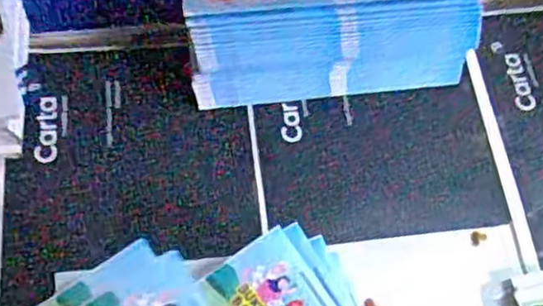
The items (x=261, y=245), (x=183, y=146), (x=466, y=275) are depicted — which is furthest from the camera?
(x=183, y=146)

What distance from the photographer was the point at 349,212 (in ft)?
2.438

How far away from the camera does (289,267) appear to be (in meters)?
0.596

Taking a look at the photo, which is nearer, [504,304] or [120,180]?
[504,304]

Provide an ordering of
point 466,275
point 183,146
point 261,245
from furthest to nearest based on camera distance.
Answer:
point 183,146 → point 466,275 → point 261,245

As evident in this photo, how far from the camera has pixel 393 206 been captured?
0.744m

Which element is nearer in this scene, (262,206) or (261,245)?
(261,245)

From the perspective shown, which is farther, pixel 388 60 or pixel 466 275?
pixel 388 60

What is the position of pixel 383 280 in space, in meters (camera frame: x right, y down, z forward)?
(0.123, 0.140, 0.709)

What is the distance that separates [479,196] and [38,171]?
493mm

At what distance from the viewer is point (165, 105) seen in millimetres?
778

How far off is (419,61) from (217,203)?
286mm

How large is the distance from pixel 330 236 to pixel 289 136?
12.6 cm

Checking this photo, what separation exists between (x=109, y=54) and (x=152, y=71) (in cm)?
5.3

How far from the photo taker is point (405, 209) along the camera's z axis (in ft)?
2.438

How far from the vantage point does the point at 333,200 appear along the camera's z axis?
74.8 cm

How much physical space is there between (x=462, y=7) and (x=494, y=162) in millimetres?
178

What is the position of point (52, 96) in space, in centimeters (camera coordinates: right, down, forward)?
(-25.1, -6.4, 76.8)

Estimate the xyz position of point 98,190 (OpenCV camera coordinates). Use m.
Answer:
(-0.193, 0.043, 0.740)

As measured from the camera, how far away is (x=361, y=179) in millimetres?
757

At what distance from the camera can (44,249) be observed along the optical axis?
702 millimetres

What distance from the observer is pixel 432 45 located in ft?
2.484

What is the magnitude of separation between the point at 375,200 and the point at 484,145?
0.142 m
